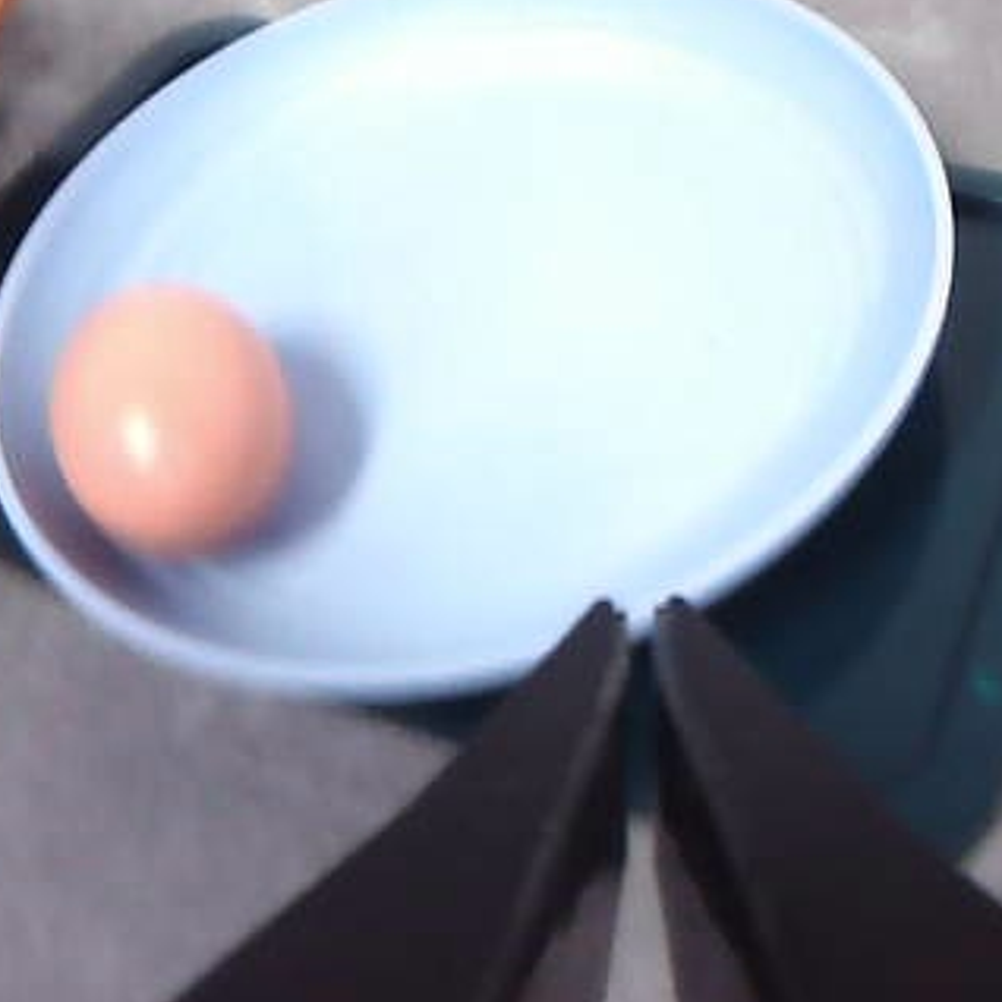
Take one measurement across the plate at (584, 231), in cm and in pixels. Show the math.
Physical span ≈ 19.3 cm
Opposite edges: (1, 502), (931, 139)
Span in the image = sqrt((931 - 1)^2 + (502 - 139)^2) = 998 px
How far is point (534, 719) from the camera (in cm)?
9.8
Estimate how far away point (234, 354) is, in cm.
26.6
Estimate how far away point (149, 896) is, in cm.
24.1
